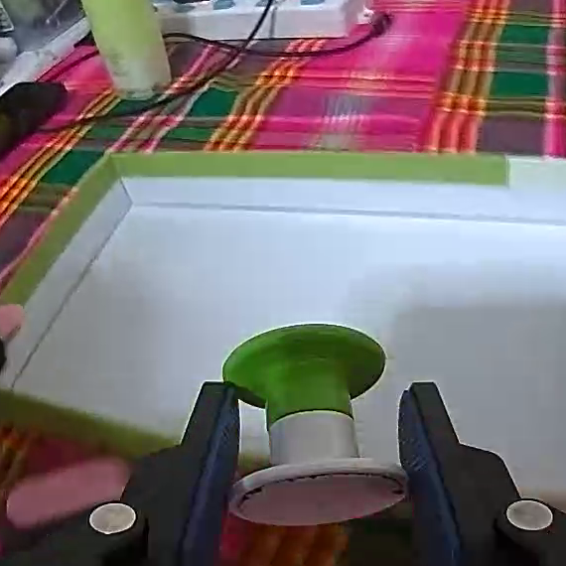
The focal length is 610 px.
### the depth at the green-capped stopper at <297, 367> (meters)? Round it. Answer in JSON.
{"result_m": 0.11}

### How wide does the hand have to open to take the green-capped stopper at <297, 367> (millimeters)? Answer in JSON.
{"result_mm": 16}

